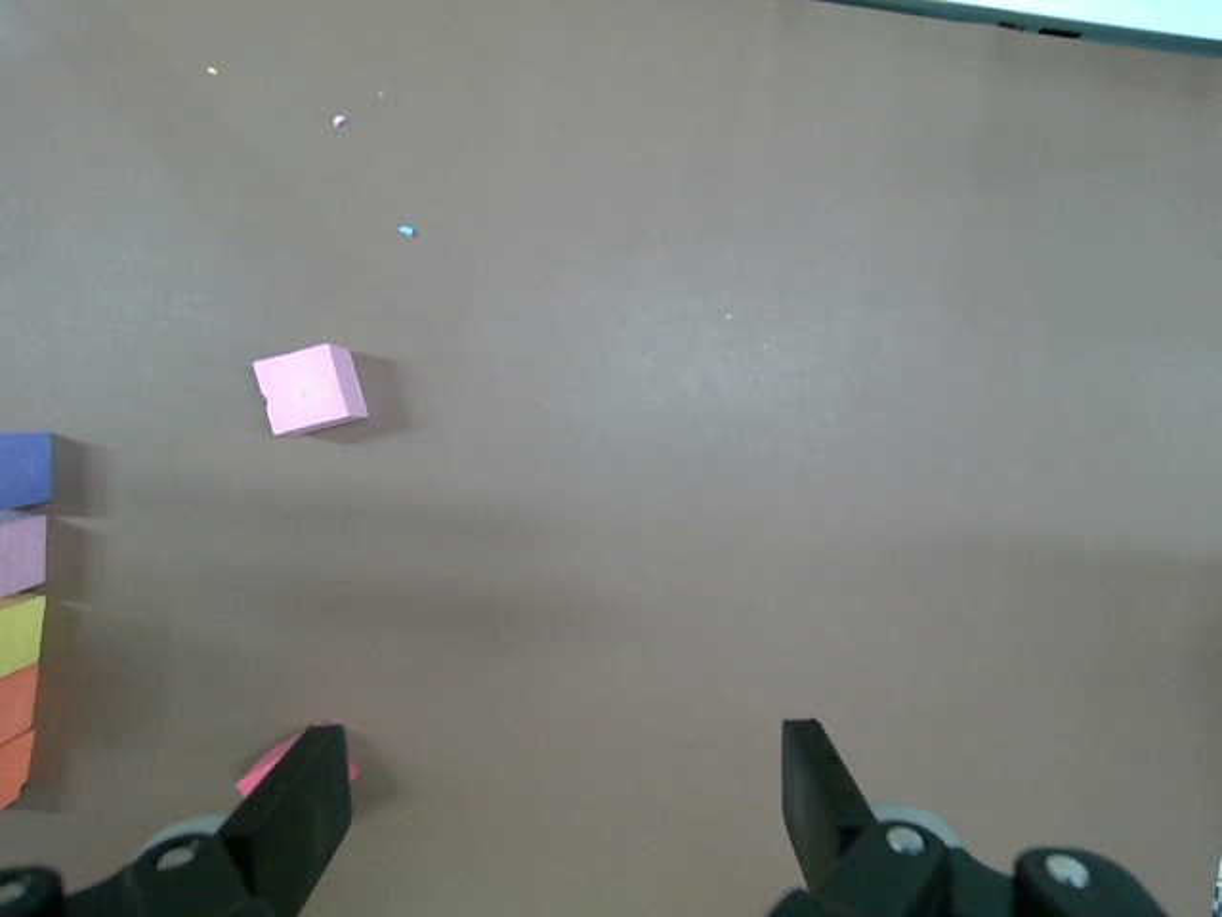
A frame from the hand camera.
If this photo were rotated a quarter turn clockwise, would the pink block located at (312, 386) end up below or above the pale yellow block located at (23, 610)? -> Below.
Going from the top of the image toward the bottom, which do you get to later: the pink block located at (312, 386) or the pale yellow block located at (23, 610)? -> The pale yellow block.
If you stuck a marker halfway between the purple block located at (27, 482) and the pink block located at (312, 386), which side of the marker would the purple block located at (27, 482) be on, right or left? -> Left.
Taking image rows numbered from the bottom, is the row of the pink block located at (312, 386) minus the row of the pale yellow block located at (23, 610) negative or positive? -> Positive.
